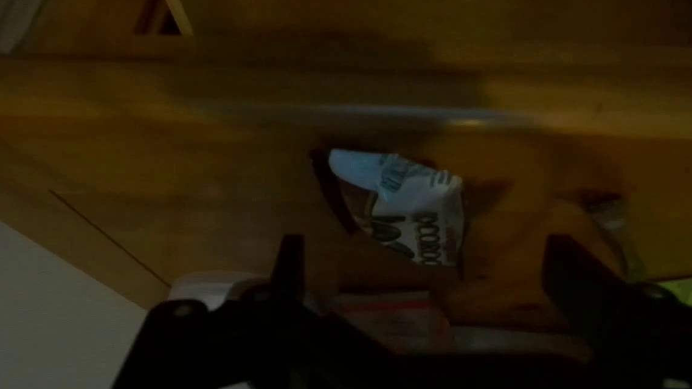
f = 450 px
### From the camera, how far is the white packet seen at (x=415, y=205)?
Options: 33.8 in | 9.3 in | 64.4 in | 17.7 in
9.3 in

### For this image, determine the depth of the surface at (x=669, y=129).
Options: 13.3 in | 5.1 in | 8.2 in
8.2 in

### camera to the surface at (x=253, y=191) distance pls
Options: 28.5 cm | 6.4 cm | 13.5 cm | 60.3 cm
28.5 cm

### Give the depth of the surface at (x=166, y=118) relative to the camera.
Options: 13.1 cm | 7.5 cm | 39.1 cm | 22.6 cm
22.6 cm

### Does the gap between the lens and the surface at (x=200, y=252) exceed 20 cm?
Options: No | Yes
Yes

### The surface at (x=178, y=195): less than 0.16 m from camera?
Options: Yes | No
No

